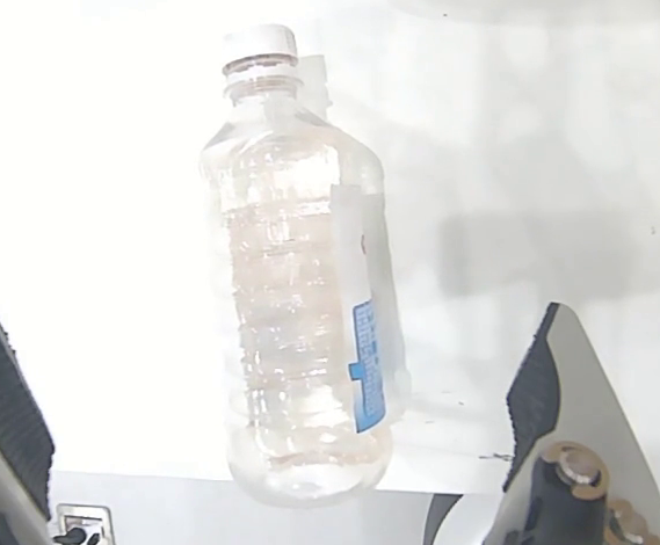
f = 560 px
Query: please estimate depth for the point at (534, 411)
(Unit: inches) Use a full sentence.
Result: The distance from the camera to the point at (534, 411) comes out to 4 in.
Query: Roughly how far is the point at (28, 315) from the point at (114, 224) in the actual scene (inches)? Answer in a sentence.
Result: Between the point at (28, 315) and the point at (114, 224), the distance is 3 in.
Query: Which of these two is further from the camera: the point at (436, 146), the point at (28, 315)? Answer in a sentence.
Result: When the point at (436, 146) and the point at (28, 315) are compared by camera distance, the farther is the point at (28, 315).
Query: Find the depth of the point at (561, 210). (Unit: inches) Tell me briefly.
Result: The point at (561, 210) is at a depth of 9 in.
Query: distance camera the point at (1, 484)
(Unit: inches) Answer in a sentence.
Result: As far as I can tell, the point at (1, 484) is 3 in from the camera.
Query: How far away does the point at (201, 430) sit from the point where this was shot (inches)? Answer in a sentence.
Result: The camera is separated from the point at (201, 430) by 10 in.
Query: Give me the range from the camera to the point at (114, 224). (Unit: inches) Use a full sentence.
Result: The distance from the camera to the point at (114, 224) comes out to 10 in.
